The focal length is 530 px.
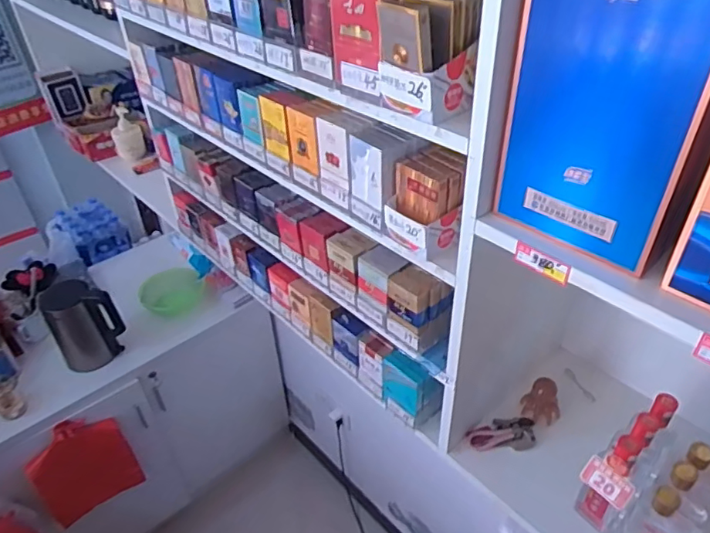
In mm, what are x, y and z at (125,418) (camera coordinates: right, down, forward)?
(-678, 448, 1587)

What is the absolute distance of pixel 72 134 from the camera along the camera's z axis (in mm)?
1503

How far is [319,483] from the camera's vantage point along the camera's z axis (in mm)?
2099

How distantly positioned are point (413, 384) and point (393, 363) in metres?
0.041

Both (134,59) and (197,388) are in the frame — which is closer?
(134,59)

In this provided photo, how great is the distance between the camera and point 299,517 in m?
2.016

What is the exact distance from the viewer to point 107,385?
1544 millimetres

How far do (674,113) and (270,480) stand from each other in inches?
80.84

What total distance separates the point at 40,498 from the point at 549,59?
5.498ft

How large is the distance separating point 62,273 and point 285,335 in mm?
762

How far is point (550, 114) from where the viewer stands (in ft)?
1.391

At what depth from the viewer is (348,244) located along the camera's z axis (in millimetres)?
726

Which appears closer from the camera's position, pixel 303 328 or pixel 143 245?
pixel 303 328

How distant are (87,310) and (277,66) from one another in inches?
43.06

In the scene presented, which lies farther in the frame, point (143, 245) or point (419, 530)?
point (143, 245)

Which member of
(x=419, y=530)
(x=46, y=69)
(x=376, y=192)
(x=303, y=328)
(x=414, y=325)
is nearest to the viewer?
(x=376, y=192)

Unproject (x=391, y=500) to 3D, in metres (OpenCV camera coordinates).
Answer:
(0.128, 0.814, 1.841)

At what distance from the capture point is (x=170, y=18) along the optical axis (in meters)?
0.804

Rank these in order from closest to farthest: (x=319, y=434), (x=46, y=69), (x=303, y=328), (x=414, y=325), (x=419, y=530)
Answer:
1. (x=414, y=325)
2. (x=303, y=328)
3. (x=46, y=69)
4. (x=419, y=530)
5. (x=319, y=434)

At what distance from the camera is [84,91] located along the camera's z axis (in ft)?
5.143

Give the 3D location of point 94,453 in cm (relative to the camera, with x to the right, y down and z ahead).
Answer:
(-75.2, 53.8, 155.3)

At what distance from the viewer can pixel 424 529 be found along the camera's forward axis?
1778 millimetres

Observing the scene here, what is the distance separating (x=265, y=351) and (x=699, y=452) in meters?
1.534
